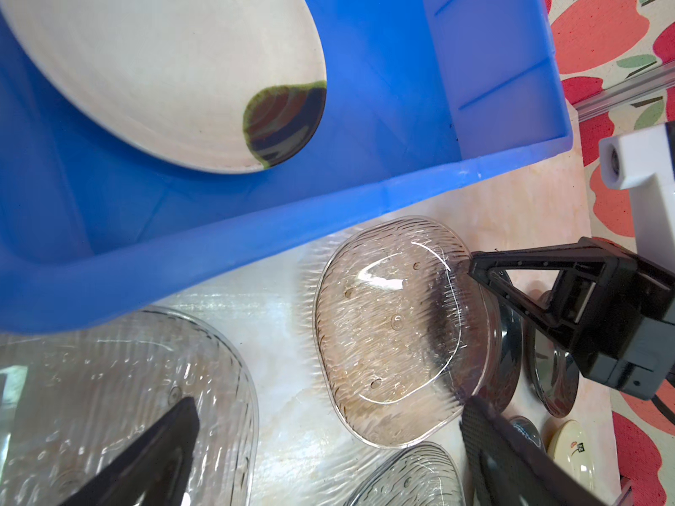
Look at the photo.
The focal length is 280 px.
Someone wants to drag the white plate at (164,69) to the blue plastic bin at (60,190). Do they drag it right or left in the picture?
left
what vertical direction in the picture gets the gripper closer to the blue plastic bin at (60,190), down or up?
up
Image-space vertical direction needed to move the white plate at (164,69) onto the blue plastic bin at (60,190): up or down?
down
